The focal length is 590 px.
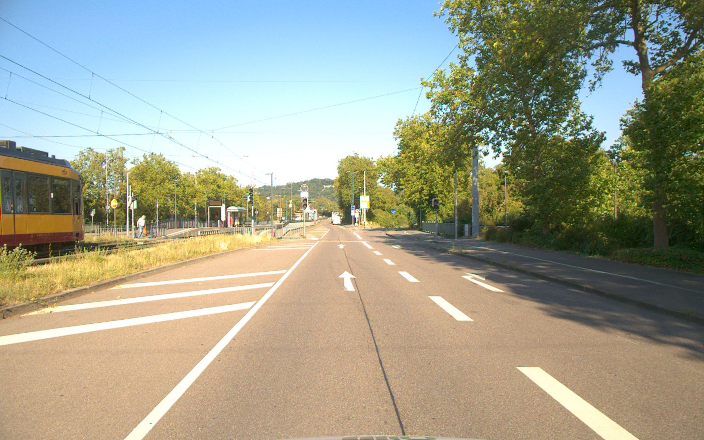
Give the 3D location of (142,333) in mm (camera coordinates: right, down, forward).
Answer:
(-2859, 1482, 7843)

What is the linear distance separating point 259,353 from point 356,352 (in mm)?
1151

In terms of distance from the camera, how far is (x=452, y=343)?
7.34 metres

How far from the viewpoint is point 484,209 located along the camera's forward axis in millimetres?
46132

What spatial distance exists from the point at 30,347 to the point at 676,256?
16083mm

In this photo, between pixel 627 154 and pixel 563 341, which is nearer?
pixel 563 341

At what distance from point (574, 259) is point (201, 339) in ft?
50.4

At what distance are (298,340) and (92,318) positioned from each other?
3.52 metres

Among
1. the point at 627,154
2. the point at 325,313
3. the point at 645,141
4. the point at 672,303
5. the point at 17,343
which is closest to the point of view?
the point at 17,343

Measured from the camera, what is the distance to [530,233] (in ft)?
98.0

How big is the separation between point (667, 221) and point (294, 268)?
41.4 ft

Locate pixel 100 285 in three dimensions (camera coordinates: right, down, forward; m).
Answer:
(-5.27, 1.36, 12.12)

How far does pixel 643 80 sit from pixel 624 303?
10110 millimetres

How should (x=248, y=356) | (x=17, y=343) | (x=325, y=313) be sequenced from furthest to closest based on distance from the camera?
(x=325, y=313)
(x=17, y=343)
(x=248, y=356)

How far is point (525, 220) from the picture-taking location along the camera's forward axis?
106 feet

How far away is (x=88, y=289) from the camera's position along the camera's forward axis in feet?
37.8

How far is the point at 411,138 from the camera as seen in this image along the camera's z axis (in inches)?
3053

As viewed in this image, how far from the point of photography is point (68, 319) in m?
8.73

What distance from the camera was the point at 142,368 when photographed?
6029mm

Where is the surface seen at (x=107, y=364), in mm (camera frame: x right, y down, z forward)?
(-2620, 1482, 6203)

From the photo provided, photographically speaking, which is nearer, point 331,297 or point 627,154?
point 331,297

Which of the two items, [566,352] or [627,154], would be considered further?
[627,154]

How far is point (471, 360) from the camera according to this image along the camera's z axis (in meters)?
6.50
